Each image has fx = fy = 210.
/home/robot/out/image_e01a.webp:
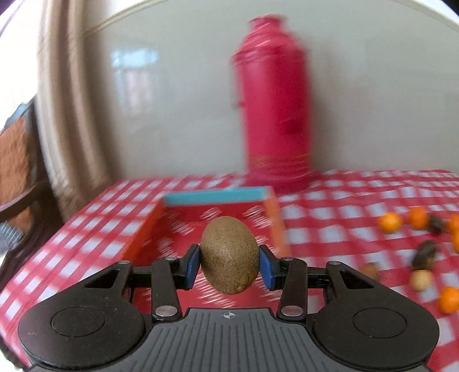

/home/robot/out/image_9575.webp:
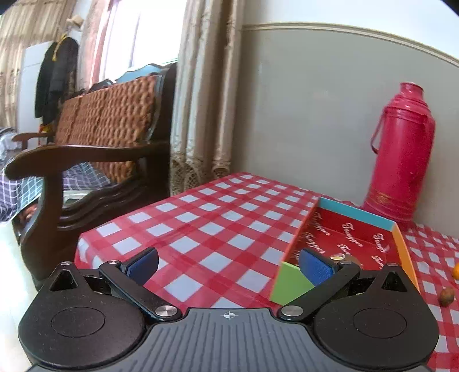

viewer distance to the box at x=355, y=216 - 13.9 in
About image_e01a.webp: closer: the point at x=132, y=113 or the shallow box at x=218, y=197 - the shallow box at x=218, y=197
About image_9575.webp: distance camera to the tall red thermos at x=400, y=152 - 14.1 in
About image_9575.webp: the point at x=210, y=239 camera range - 12.7 in
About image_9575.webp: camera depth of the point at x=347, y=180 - 22.5 in
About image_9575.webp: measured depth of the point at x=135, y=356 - 1.6 in
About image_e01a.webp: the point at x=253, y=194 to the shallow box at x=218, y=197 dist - 2.1 in
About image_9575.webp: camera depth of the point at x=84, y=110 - 42.9 in
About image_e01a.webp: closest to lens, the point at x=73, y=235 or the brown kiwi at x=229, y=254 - the brown kiwi at x=229, y=254
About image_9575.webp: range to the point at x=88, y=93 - 44.0 in
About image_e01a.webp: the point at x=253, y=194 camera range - 12.3 in
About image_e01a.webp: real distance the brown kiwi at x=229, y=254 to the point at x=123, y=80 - 24.5 in
